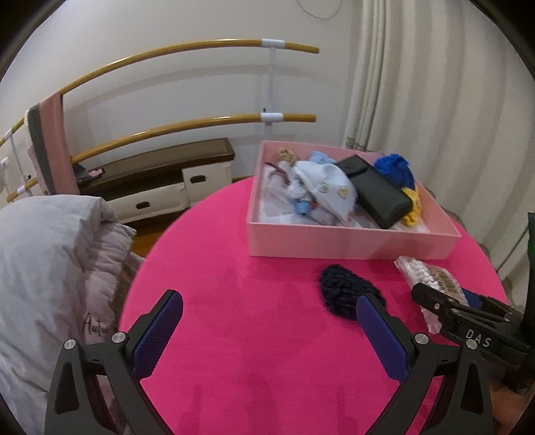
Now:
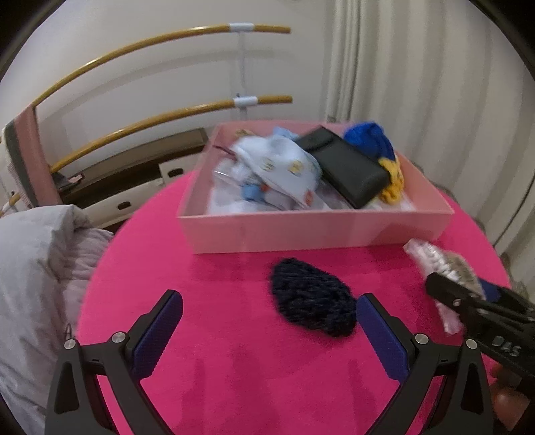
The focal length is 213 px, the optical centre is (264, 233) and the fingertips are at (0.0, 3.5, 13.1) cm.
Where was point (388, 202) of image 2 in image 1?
[407, 225]
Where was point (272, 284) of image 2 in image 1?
[321, 284]
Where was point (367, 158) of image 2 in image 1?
[394, 186]
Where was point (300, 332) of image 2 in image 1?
[340, 323]
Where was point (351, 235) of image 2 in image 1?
[381, 249]
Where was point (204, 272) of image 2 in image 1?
[261, 272]
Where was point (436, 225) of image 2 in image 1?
[445, 246]
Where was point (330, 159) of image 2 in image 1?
[364, 185]
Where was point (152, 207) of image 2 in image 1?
[201, 211]
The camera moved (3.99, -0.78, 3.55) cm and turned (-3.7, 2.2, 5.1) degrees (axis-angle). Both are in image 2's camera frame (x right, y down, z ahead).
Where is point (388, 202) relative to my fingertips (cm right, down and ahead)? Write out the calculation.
In image 1: (407, 225)
Lens distortion: too large to triangulate
Estimated depth: about 20.7 cm
Right of the camera: about 13.8 cm
Down from the camera: about -3.5 cm
From the fingertips = (right, down, depth) - fingertips = (13.8, -3.5, 20.7) - (0.0, 3.5, 13.1) = (13.8, -7.0, 7.6) cm
If I closed now, would that point be between the fingertips? no
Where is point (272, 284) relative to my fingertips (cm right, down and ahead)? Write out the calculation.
In image 1: (321, 284)
Lens distortion: small
With the camera's turn undone = (321, 284) rotated by (3.7, -2.2, -5.1) degrees = (315, 264)
Parallax in x = 315 - 272 = 43 px
Pixels from centre = 315 - 264 = 51 px
Depth = (focal length * move right - pixels from centre * move ahead) / parallax = (213 * 3.99 - 51 * 3.55) / 43 = (849.87 - 181.05) / 43 = 668.82 / 43 = 15.6 cm
Right of the camera = (x - centre x) * depth / focal length = (272 - 264) * 15.6 / 213 = 0.6 cm
Down from the camera = (y - centre y) * depth / focal length = (284 - 233) * 15.6 / 213 = 3.7 cm
From the fingertips = (right, down, depth) - fingertips = (0.6, 3.7, 15.6) - (0.0, 3.5, 13.1) = (0.6, 0.2, 2.5) cm
If I closed now, would that point be between the fingertips? no
